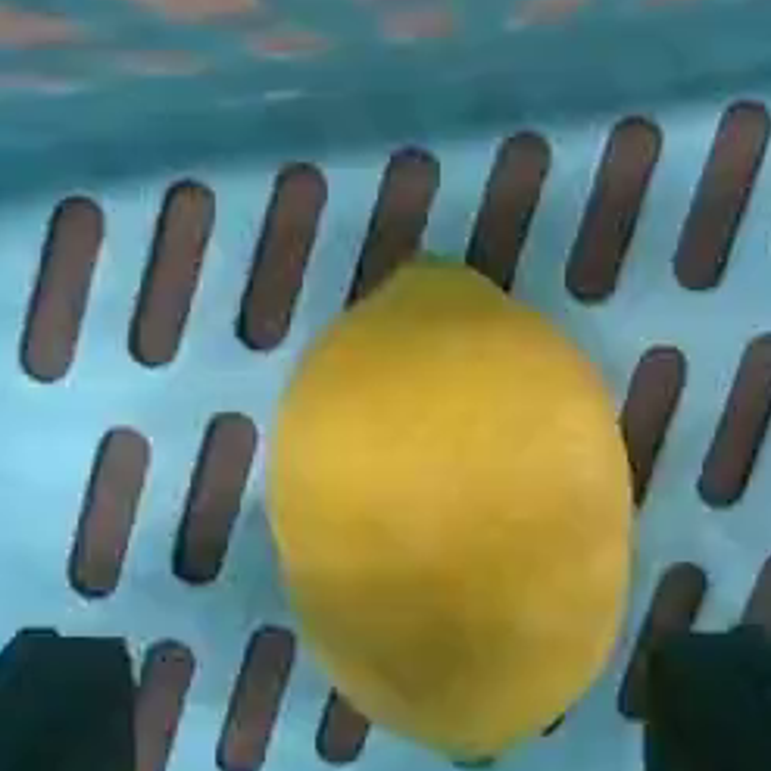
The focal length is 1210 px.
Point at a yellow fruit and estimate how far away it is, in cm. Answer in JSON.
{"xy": [451, 507], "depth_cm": 19.0}
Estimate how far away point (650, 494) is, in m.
0.250
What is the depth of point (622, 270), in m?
0.240
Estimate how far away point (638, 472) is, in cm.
25.0
